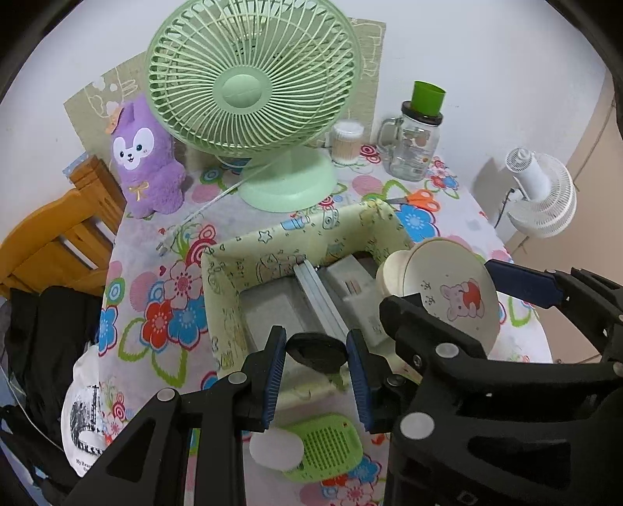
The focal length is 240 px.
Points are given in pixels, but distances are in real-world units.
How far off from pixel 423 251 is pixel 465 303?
0.037m

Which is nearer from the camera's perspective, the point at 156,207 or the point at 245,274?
the point at 245,274

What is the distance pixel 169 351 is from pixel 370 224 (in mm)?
291

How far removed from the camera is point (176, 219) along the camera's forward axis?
0.361 meters

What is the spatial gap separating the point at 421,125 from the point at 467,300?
32.4cm

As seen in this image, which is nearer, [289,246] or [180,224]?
[289,246]

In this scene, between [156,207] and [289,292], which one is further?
[156,207]

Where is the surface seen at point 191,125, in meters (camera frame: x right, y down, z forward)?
(-0.123, -0.147, 0.185)

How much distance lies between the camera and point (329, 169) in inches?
15.38

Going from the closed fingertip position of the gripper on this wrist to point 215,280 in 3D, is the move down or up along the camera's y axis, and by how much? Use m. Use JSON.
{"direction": "up", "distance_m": 0.027}

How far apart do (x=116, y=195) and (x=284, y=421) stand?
1.701 feet

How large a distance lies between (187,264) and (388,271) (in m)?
0.304

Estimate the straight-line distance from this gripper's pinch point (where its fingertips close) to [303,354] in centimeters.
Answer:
2.0

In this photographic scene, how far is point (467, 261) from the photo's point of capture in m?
0.116

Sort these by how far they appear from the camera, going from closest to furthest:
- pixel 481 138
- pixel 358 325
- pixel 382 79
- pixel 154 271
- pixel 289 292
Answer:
pixel 358 325 < pixel 289 292 < pixel 154 271 < pixel 382 79 < pixel 481 138

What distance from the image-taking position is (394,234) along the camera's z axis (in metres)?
0.231

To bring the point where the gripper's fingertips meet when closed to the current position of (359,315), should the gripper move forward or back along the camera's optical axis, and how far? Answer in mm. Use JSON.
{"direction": "forward", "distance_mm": 102}

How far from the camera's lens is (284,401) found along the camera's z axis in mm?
148

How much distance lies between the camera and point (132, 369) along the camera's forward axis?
236mm

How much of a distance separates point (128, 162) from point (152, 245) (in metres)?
0.150

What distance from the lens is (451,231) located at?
0.345 m

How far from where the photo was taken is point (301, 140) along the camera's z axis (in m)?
0.250

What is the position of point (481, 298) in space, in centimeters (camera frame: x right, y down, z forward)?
(9.4, 1.5, 10.9)

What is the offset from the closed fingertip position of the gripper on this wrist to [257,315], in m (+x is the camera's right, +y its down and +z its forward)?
(-0.058, 0.011, 0.110)

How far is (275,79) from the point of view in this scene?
150mm

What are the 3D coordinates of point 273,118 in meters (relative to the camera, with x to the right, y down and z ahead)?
(-0.038, -0.145, 0.190)

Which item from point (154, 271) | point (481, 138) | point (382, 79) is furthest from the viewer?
point (481, 138)
